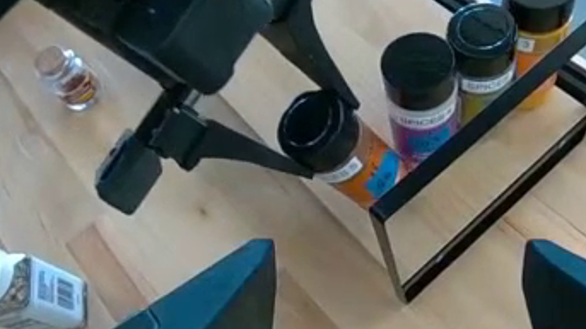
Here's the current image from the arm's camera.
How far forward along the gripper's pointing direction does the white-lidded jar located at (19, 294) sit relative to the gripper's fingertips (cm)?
The white-lidded jar located at (19, 294): 23.4 centimetres.
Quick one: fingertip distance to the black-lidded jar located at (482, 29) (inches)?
10.3 inches.
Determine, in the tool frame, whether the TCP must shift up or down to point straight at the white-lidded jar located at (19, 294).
It's down.
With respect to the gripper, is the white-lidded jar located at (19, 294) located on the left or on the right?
The answer is left.
